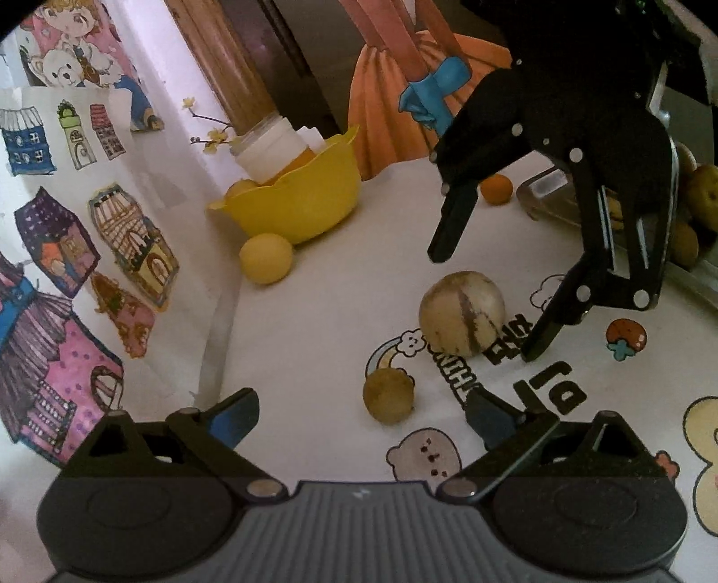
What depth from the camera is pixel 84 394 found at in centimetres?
11.4

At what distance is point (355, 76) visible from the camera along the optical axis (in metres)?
0.629

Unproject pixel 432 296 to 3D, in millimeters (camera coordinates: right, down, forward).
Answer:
(38, -8, 174)

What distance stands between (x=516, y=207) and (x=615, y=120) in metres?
0.196

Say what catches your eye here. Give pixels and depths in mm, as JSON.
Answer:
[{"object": "small orange fruit", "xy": [497, 189], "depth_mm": 293}]

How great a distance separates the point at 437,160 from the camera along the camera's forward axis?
0.198m

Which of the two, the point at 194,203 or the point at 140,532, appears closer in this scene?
the point at 140,532

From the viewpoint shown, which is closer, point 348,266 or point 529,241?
point 529,241

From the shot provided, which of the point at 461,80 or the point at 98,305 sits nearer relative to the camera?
the point at 98,305

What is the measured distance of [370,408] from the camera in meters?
0.161

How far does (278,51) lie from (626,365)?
79.5 cm

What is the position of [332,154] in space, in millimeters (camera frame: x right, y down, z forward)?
(-32, -172, 338)

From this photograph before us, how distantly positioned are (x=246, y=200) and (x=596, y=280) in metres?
0.339

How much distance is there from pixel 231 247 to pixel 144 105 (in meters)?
0.235

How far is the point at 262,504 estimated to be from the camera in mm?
53

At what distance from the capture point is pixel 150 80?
32.5cm

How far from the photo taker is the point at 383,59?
2.046 feet

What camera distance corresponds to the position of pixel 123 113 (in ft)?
0.738
